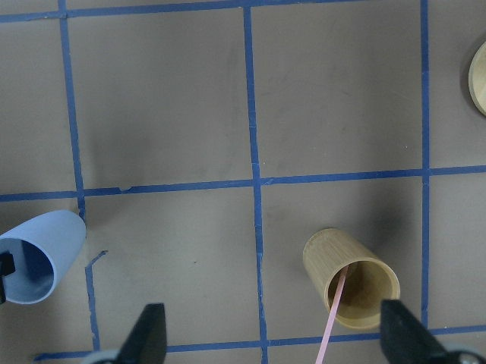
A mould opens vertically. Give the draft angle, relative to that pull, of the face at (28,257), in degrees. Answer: Approximately 14°.
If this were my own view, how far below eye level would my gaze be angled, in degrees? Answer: Approximately 83°.
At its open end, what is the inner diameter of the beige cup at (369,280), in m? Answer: Approximately 0.076 m.
